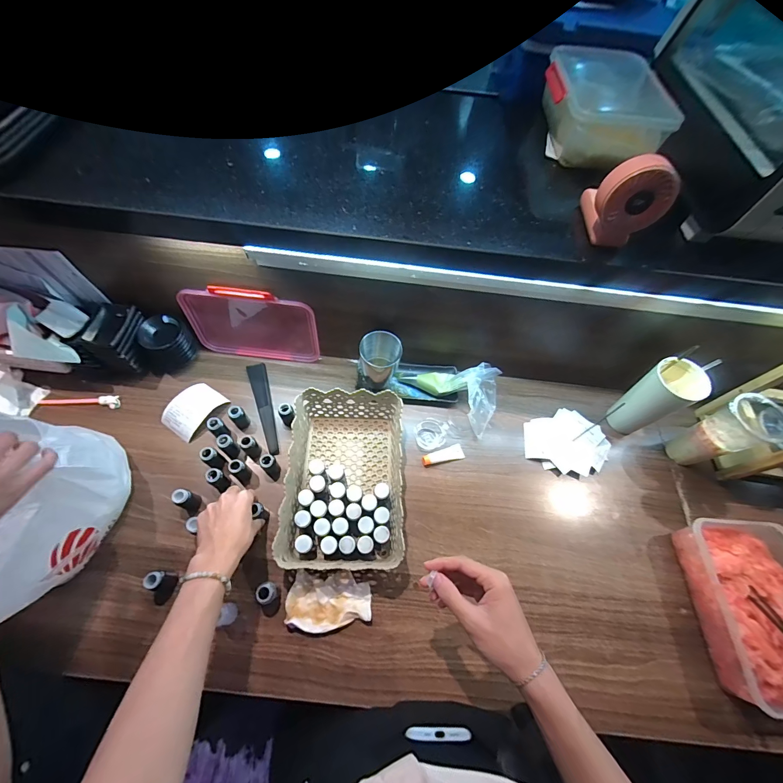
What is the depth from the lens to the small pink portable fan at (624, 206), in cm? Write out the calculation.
Edges: (586, 230), (674, 167)
Real size parallel to the image plane ≈ 14.1 cm
Apparent size = √((674 − 586)² + (230 − 167)²) = 108 px
Focal length ≈ 350 px
Depth = focal length × real size / apparent size = 350 × 14.1 / 108 = 45.7 cm
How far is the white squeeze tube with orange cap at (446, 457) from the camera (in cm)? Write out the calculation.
Edges: (422, 462), (463, 450)
Real size parallel to the image plane ≈ 8.3 cm
Apparent size = √((463 − 422)² + (462 − 450)²) = 43 px
Depth = focal length × real size / apparent size = 350 × 8.3 / 43 = 67.6 cm
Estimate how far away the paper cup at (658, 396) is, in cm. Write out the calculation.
Edges: (604, 420), (707, 372)
Real size parallel to the image plane ≈ 21.4 cm
Apparent size = √((707 − 604)² + (420 − 372)²) = 114 px
Depth = focal length × real size / apparent size = 350 × 21.4 / 114 = 65.7 cm
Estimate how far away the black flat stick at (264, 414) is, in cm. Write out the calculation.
Edges: (254, 364), (277, 455)
Real size parallel to the image plane ≈ 19.1 cm
Apparent size = √((277 − 254)² + (455 − 364)²) = 94 px
Depth = focal length × real size / apparent size = 350 × 19.1 / 94 = 71.1 cm
